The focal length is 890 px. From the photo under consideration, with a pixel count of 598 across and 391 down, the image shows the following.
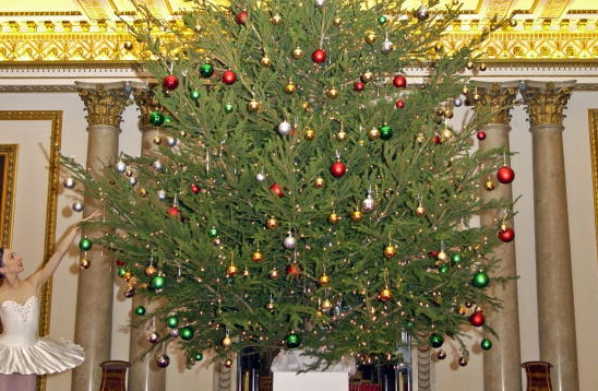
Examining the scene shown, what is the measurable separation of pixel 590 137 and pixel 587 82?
0.67 m

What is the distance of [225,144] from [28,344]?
7.33 feet

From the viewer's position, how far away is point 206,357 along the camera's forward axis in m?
10.7

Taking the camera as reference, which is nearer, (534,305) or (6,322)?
(6,322)

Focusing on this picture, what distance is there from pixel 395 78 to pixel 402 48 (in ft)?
1.24

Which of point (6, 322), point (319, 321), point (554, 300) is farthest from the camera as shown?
point (554, 300)

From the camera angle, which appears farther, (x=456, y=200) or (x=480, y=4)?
(x=480, y=4)

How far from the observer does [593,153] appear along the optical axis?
10.8m

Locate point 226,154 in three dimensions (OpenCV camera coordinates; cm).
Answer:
(-43, -24, 526)

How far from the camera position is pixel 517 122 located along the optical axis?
11.0 meters

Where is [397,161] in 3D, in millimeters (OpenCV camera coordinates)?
(562, -196, 5043)

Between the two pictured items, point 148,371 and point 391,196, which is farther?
point 148,371

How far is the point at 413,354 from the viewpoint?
10.7m

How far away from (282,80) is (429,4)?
3.58 feet

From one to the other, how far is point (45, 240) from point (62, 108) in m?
1.68

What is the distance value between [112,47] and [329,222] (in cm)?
661

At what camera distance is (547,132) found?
1060 centimetres

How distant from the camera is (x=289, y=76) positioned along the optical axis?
17.8ft

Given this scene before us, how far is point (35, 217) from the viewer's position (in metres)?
11.0

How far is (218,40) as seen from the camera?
17.4 feet

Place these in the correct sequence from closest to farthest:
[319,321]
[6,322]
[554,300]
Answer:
[319,321] → [6,322] → [554,300]

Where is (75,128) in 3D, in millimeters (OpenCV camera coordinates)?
(-2773, -838, 11171)

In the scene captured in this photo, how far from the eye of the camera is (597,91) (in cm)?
1097
